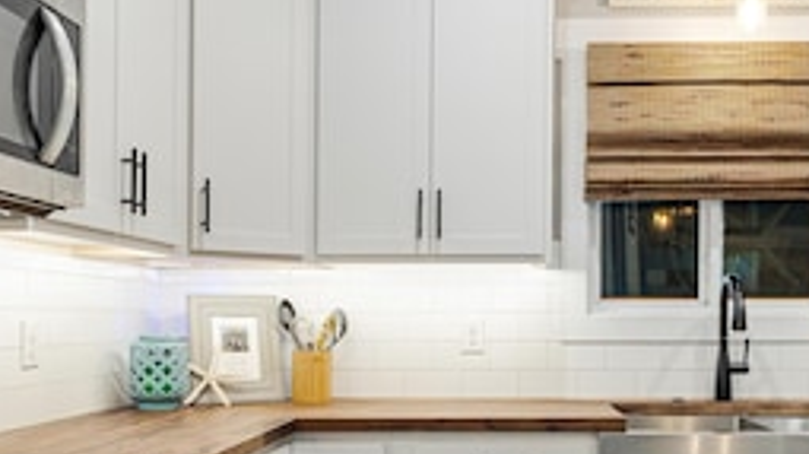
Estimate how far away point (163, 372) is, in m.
2.873
